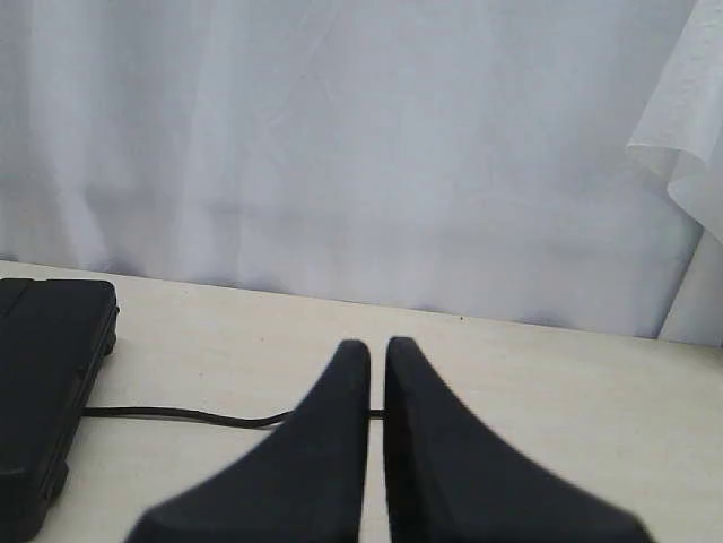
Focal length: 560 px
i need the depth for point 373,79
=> Point 373,79 sits about 61.5cm away.
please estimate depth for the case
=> Roughly 38.9cm.
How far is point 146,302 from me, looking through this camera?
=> The depth is 66.5cm.
